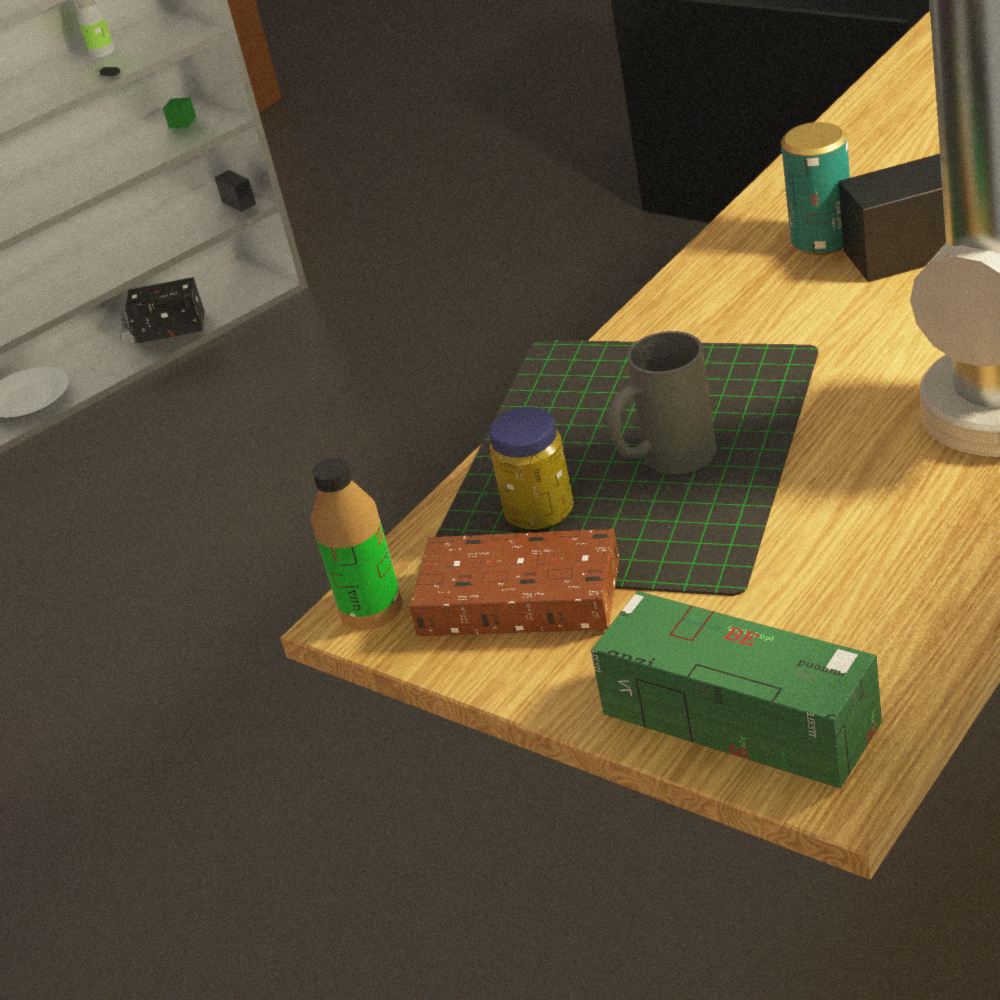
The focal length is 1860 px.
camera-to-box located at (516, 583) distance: 5.0 feet.
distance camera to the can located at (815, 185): 6.2 feet.
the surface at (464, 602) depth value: 5.0 feet.
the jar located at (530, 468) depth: 5.2 feet.
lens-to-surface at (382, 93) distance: 13.4 feet.
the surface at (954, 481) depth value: 5.2 feet.
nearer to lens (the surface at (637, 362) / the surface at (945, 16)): The surface at (945, 16).
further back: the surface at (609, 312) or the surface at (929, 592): The surface at (609, 312).
